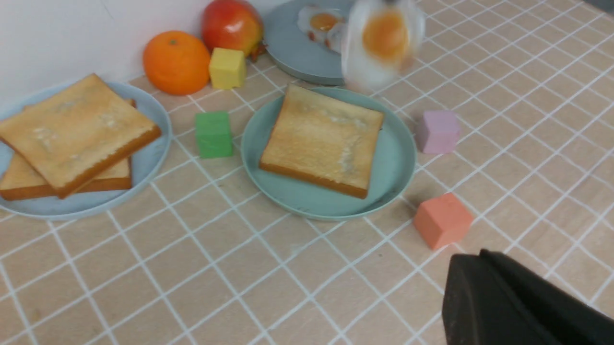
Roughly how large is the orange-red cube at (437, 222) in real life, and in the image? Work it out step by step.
Actual size ≈ 4.7 cm
Opposite edges: (421, 235), (463, 205)
Size in pixels = √((463 - 421)² + (235 - 205)²) = 52 px
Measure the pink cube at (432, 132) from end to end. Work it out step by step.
Actual size ≈ 4.8 cm
Opposite edges: (416, 132), (460, 132)
Size in pixels = 460 - 416 = 44 px
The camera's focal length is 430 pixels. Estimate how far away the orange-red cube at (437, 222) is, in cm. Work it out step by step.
Distance from the camera = focal length × actual size / size in pixels = 430 × 4.7 / 52 = 38.9 cm
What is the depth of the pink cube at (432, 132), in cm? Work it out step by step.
Distance from the camera = focal length × actual size / size in pixels = 430 × 4.8 / 44 = 46.9 cm
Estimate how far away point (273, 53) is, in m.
0.580
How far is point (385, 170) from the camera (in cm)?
46.8
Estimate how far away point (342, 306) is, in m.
0.362
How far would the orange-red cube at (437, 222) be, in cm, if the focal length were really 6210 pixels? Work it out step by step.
Distance from the camera = focal length × actual size / size in pixels = 6210 × 4.7 / 52 = 561.3 cm
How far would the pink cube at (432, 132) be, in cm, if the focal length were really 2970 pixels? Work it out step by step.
Distance from the camera = focal length × actual size / size in pixels = 2970 × 4.8 / 44 = 324.0 cm
